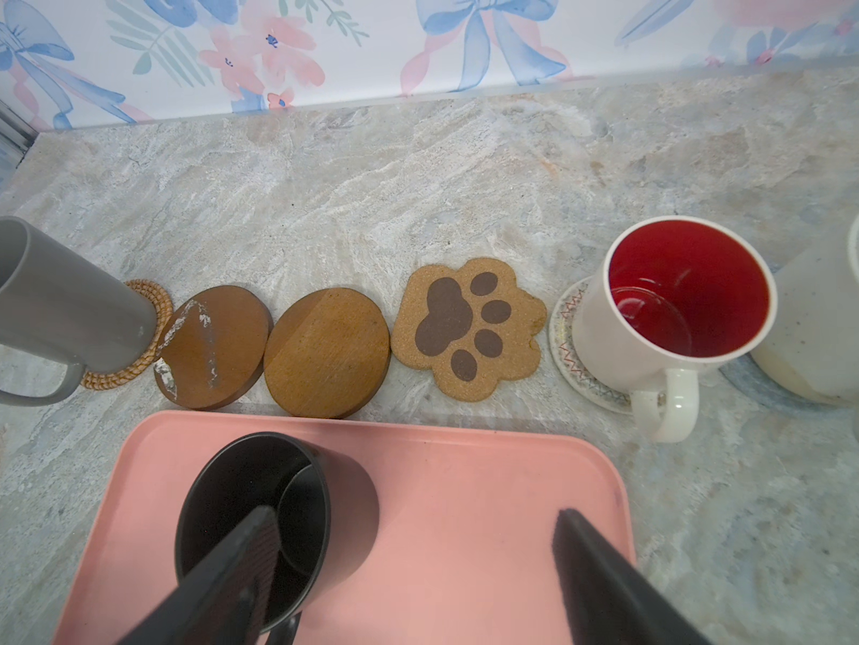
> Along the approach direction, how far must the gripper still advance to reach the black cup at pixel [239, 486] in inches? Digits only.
3.5
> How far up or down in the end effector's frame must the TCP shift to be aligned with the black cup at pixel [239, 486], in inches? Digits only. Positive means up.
-3.5
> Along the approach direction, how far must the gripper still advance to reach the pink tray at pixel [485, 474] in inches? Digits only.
4.7
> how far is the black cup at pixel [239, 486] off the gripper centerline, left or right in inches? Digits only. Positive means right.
-4.0
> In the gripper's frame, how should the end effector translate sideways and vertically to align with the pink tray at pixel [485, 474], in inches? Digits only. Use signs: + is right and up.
(2.0, -4.5)
